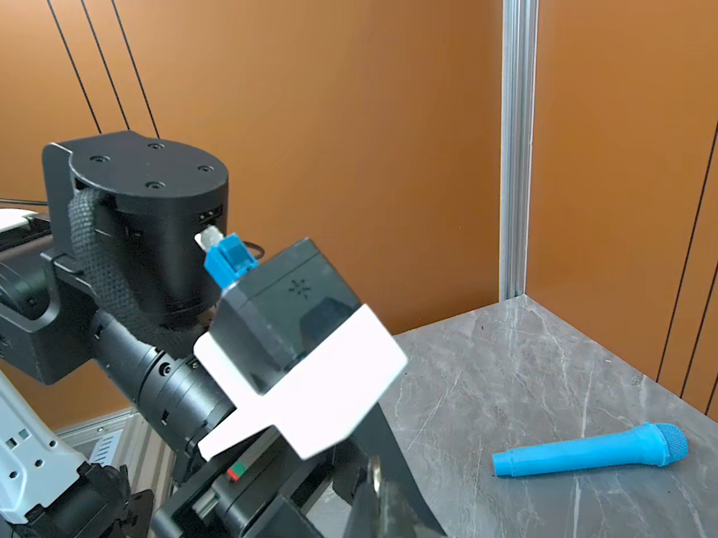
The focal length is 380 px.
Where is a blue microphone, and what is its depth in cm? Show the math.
Location: (589, 449)
Edge pixels: (493, 456), (688, 442)
Size in pixels = √((688 − 493)² + (456 − 442)²) = 196 px
Actual size ≈ 23.3 cm
Distance = focal length × actual size ÷ size in pixels = 380 × 23.3 ÷ 196 = 45.2 cm
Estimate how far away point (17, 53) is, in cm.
50.0
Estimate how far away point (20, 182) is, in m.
0.549
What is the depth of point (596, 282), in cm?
67.2
